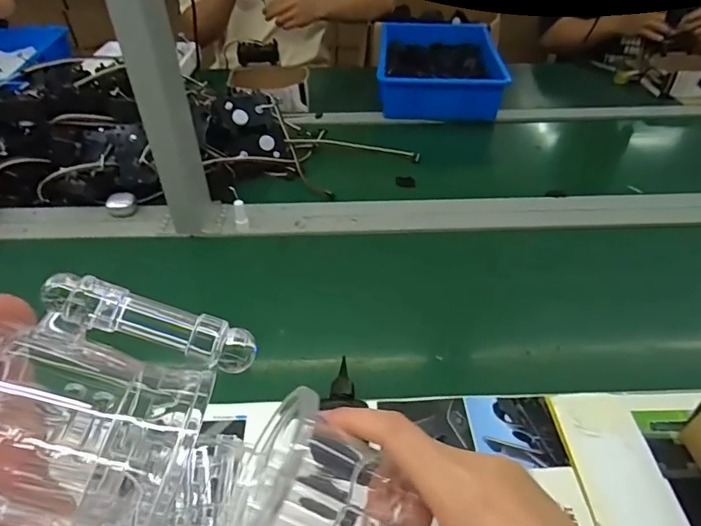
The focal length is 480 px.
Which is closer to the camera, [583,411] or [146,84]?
[583,411]

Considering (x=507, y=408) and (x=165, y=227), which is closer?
(x=507, y=408)

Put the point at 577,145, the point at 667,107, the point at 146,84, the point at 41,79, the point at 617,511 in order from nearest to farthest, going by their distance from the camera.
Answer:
the point at 617,511
the point at 146,84
the point at 41,79
the point at 667,107
the point at 577,145

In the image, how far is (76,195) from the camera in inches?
32.46

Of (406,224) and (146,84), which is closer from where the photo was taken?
(146,84)

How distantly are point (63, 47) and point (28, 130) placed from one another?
21.60 inches

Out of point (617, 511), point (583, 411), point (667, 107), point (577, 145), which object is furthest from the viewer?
point (577, 145)

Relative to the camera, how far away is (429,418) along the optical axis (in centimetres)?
50.3

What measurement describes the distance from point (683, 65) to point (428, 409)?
125.1 cm

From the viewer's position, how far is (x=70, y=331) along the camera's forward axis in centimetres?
21.0

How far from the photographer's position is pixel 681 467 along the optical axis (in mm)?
466

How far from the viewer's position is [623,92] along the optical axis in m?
1.27

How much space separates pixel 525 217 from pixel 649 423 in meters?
0.38

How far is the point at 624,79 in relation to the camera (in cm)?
121.7

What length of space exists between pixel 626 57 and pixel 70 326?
66.67 inches

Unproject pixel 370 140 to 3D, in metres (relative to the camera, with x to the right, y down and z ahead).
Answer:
(0.048, -0.291, 1.139)

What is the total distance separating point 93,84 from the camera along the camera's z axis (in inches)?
31.26

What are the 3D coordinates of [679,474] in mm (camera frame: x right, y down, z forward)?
(314, 202, 458)

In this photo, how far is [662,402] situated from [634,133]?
1.06m

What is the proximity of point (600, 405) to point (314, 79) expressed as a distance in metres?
1.15

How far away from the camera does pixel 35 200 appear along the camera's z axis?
806 mm

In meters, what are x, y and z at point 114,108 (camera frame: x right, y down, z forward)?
(-0.391, -0.256, 0.795)

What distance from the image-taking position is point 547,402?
0.52 meters
